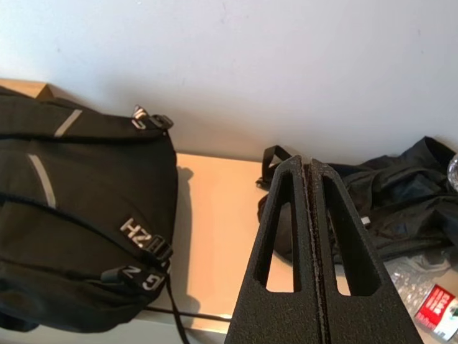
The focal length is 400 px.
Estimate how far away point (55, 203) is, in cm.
48.6
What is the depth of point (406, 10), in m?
0.56
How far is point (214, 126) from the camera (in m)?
0.79
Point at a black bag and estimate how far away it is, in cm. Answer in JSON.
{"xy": [27, 185], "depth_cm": 48.4}
